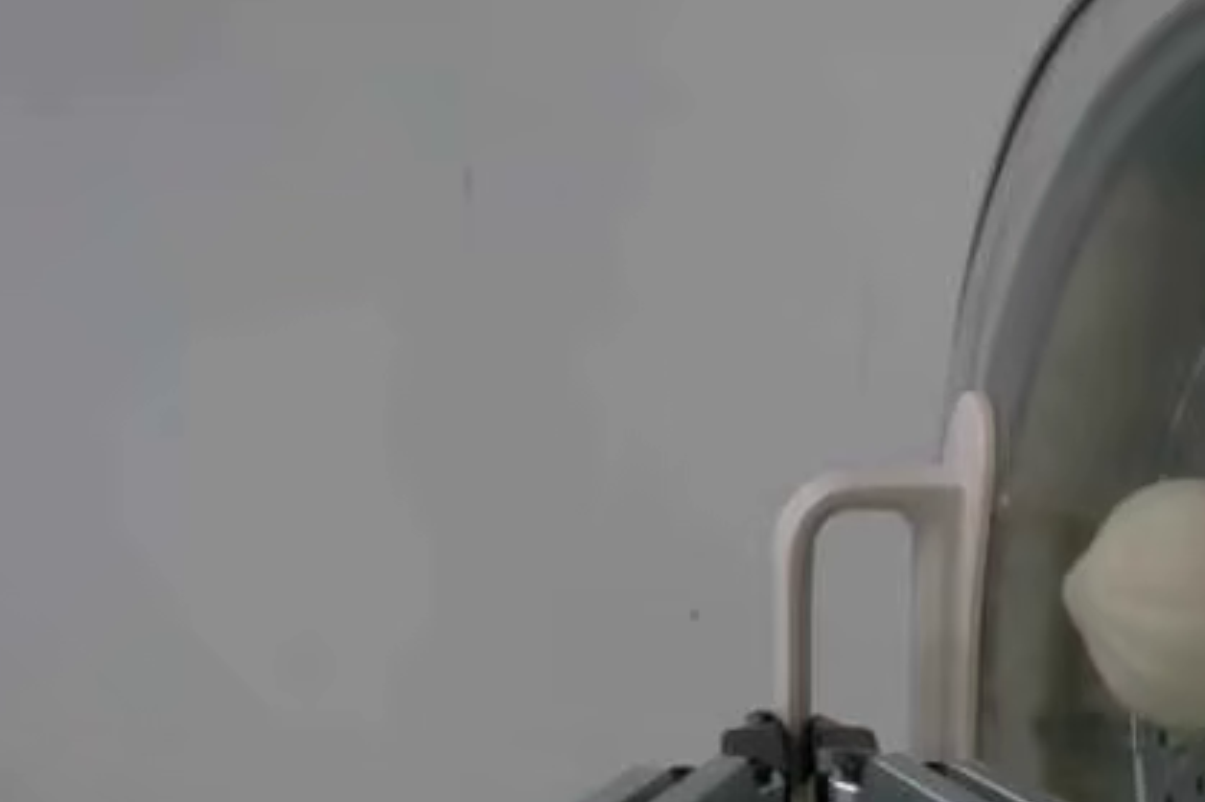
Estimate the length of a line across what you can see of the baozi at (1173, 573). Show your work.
Physical size ≈ 7.4 cm
Endpoints: (1173, 481), (1173, 725)
Size in the image = 725 - 481 = 244 px
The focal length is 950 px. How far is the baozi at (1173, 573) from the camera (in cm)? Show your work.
Distance = focal length × physical size / size in the image = 950 × 7.4 / 244 = 28.8 cm
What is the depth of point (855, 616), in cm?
54.1
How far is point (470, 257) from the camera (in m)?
0.506
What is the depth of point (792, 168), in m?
0.498
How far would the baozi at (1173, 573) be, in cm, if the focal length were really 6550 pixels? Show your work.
Distance = focal length × physical size / size in the image = 6550 × 7.4 / 244 = 198.6 cm
